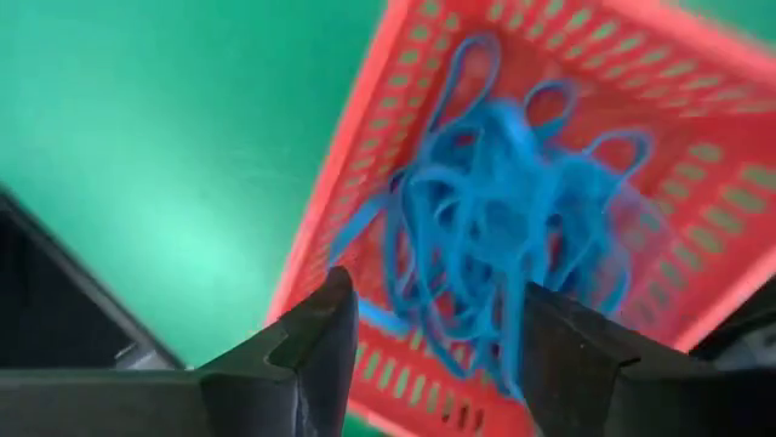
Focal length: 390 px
<question>Left or right of the claw is the red basket near (677,80)? Tell me briefly.</question>
<answer>For the red basket near (677,80), it's right.</answer>
<question>How far away along the pointing direction is the red basket near (677,80) from the gripper fingertips? Tell me briefly.</question>
<answer>Close to 0.012 meters.</answer>
